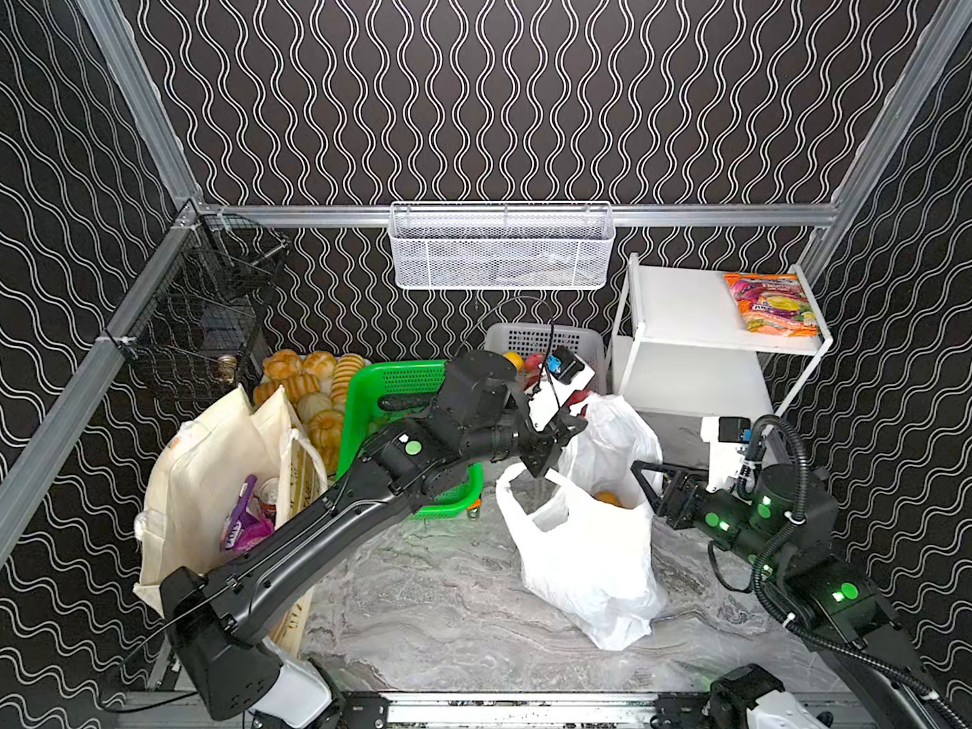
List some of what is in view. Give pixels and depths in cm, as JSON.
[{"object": "braided bread", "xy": [316, 382], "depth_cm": 116.4}, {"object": "black wire rack", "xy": [196, 324], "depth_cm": 94.1}, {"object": "orange candy bag", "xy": [769, 304], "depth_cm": 81.2}]
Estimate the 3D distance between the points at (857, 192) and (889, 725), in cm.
86.6
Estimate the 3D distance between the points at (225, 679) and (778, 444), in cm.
115.9
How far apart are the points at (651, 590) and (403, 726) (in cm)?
42.8
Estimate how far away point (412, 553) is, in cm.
93.2
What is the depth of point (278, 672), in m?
0.467
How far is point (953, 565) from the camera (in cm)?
70.3
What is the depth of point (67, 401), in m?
0.644
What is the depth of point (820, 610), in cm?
47.2
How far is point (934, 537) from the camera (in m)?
0.751
